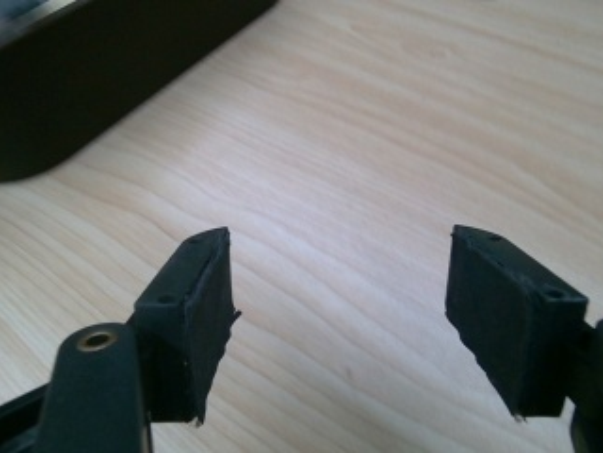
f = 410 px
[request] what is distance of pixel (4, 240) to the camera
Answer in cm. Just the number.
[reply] 19.2
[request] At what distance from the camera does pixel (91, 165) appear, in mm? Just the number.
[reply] 215
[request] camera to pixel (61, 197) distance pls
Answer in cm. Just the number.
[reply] 20.5
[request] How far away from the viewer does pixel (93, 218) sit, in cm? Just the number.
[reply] 19.7
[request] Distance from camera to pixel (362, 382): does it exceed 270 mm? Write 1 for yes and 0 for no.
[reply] 0
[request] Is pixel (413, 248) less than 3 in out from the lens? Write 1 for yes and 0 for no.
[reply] 0
